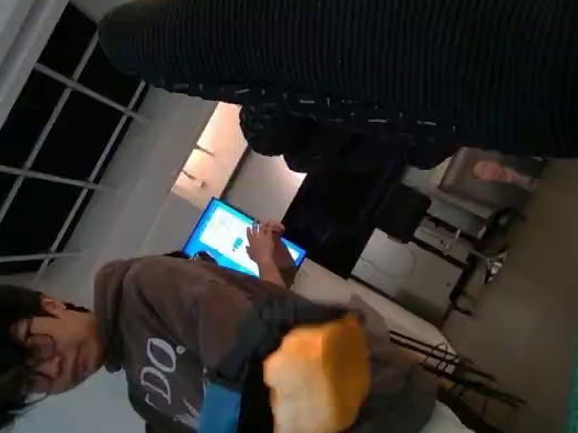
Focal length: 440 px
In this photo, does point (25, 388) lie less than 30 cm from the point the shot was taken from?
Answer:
Nope.
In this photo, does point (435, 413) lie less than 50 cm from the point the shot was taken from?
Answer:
Nope.
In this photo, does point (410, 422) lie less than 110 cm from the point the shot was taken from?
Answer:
Yep.
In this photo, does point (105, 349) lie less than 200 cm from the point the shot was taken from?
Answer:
Yep.
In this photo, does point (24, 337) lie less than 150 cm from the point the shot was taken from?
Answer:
Yep.
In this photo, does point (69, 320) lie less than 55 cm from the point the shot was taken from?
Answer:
Nope.
